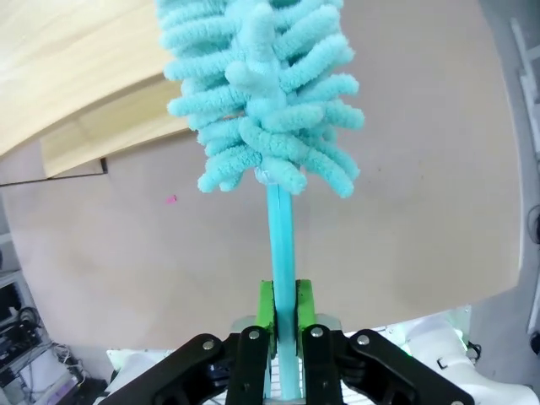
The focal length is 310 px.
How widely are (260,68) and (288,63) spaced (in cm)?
1.3

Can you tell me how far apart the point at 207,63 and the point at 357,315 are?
20.83 inches

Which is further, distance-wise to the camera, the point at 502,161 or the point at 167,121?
the point at 502,161

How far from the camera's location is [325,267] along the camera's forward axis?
0.519 meters

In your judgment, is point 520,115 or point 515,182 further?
point 520,115

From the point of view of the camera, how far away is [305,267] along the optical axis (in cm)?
52.4

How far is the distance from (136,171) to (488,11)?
5.950ft

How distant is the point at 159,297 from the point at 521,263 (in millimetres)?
763

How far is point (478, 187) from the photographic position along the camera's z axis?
0.460m

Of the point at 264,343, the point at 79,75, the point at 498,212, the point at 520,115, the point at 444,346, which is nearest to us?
the point at 264,343

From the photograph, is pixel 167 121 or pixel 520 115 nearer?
pixel 167 121

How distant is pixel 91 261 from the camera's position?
58.0cm

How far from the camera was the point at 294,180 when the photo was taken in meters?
0.113

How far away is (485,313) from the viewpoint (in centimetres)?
139.9

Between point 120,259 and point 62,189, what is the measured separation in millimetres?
208

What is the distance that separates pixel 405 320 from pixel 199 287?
402 millimetres

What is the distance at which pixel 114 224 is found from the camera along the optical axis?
0.555m

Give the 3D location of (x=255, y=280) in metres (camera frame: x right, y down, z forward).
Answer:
(-0.025, 0.128, 0.539)

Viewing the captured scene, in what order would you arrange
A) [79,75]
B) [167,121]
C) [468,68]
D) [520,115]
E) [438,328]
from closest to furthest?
[79,75], [167,121], [468,68], [438,328], [520,115]

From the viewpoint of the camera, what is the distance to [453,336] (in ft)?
1.862

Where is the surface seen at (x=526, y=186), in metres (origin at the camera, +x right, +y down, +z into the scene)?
(1.357, -0.122, 1.190)

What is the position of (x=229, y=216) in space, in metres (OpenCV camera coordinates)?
(-0.068, 0.011, 0.524)

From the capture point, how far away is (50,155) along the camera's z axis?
37.4 centimetres
